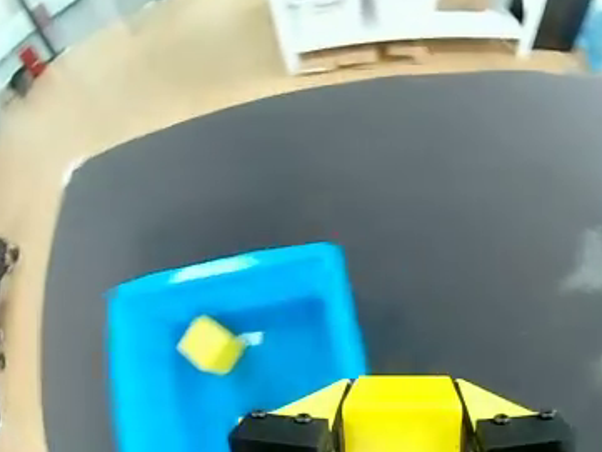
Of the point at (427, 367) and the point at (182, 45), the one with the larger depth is the point at (182, 45).
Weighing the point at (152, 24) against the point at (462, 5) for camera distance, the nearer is the point at (462, 5).
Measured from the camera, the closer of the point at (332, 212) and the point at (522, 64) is the point at (332, 212).
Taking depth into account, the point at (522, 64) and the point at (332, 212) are one hundred fifty-eight centimetres apart.
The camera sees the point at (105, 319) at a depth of thirty-one centimetres.
